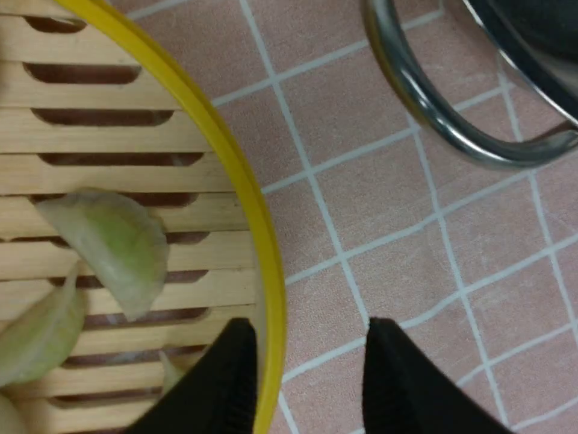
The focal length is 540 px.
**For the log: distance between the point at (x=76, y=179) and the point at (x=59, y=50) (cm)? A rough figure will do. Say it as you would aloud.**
Four centimetres

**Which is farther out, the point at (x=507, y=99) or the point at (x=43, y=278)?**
The point at (x=507, y=99)

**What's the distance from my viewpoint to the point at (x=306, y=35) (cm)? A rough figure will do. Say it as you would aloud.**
Twenty-one centimetres

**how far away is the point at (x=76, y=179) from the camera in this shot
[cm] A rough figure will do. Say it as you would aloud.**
Nineteen centimetres

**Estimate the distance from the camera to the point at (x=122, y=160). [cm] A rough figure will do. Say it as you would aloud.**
Nineteen centimetres

